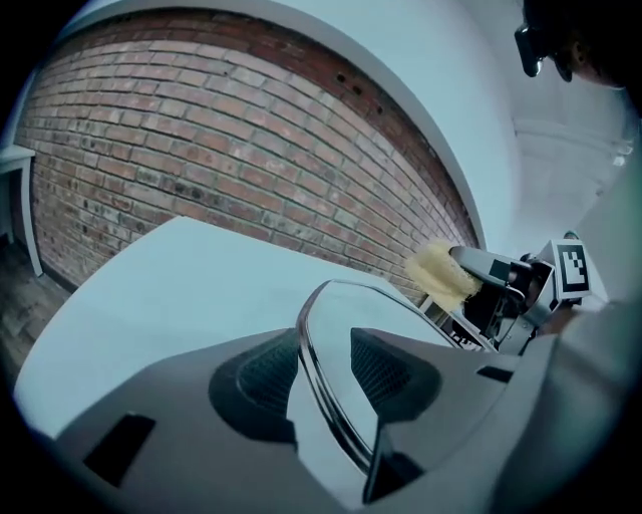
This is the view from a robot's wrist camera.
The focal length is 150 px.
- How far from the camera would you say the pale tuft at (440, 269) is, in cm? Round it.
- About 16 centimetres.
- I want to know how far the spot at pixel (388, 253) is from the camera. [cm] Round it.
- About 77 centimetres.
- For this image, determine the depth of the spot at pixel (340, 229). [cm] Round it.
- About 61 centimetres.
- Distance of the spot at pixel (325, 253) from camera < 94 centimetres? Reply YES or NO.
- YES.
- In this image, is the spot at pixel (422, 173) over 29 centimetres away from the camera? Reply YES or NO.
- YES.
